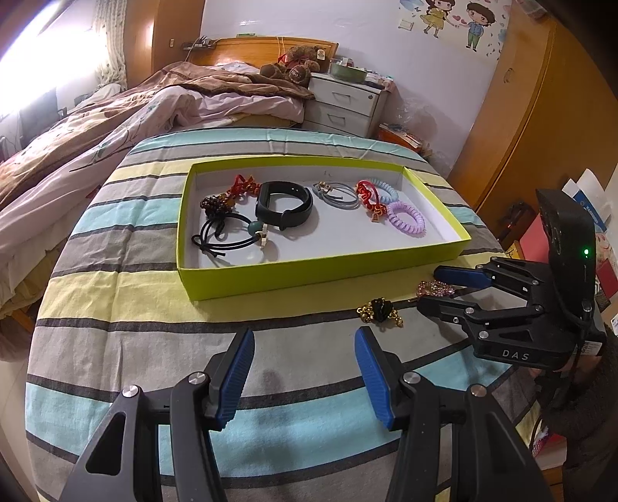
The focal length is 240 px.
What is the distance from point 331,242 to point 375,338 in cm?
12.2

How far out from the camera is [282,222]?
202 mm

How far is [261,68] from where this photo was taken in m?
1.008

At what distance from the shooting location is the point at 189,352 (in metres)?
0.132

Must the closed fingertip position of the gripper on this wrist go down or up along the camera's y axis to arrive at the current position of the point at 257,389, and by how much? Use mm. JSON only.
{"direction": "down", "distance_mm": 36}

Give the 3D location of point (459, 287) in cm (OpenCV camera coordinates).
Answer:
(16.1, 1.8, 21.1)

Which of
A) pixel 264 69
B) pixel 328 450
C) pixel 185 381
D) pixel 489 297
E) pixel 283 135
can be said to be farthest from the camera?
pixel 264 69

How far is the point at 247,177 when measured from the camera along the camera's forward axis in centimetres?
24.5

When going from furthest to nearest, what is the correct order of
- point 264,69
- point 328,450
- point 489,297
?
point 264,69 → point 489,297 → point 328,450

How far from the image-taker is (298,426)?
0.116m

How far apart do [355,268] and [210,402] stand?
0.140m

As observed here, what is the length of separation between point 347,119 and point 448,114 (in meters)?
0.772

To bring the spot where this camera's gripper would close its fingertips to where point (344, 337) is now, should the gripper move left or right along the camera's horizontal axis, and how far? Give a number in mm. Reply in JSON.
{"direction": "right", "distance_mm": 27}

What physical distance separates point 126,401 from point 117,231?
0.185 meters

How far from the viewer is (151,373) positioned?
116mm

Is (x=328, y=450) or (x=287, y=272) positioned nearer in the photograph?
(x=328, y=450)

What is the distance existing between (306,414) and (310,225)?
0.162 meters

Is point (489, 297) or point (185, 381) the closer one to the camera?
point (185, 381)

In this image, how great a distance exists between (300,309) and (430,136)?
1715 millimetres

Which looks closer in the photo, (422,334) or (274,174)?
(422,334)

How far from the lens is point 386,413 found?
0.067m

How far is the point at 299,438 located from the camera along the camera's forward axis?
0.111 meters

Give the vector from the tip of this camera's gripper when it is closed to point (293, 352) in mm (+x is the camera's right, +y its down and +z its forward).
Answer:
(-8, 18, 17)

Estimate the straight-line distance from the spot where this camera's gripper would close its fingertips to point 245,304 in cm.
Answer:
5.3

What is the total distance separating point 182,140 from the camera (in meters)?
0.315

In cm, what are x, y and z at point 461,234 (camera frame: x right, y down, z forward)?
(17.7, -4.1, 22.7)

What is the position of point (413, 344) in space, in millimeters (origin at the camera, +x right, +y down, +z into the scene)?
(82, 57, 164)
